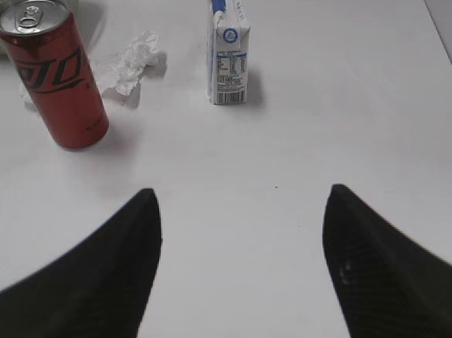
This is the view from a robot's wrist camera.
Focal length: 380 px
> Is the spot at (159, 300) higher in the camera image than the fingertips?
no
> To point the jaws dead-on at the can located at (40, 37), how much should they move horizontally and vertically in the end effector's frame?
14.3cm left, 2.6cm up
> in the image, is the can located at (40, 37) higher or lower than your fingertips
higher
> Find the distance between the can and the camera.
27.5cm
